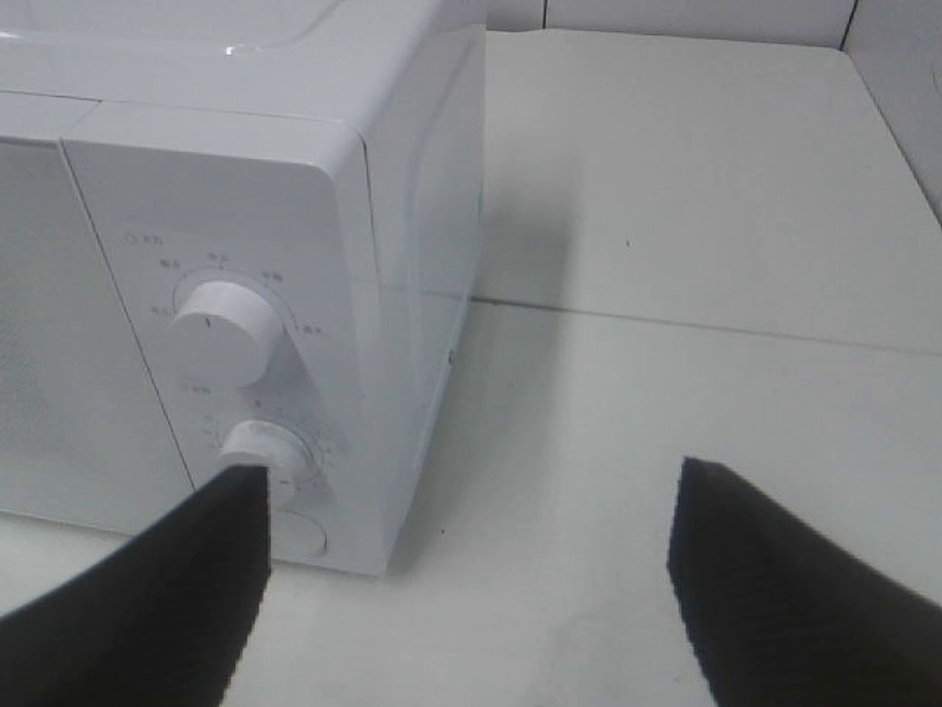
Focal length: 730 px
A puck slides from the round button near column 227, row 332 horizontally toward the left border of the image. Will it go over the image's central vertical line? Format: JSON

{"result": "no"}

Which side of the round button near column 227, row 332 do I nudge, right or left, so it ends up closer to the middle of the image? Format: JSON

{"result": "left"}

